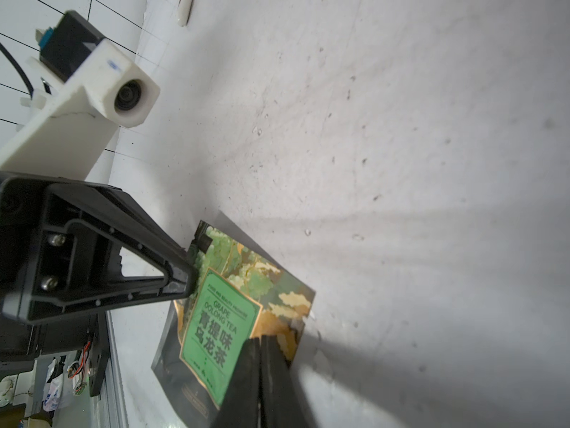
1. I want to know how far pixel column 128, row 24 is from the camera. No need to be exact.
About 52 centimeters.
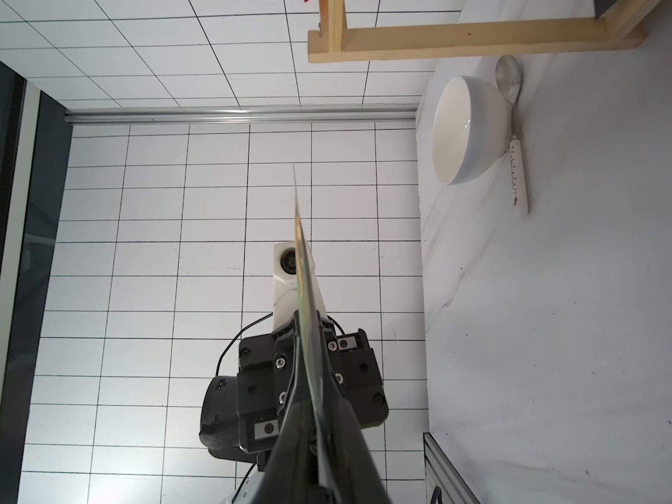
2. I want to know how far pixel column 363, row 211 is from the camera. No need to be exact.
About 75 centimeters.
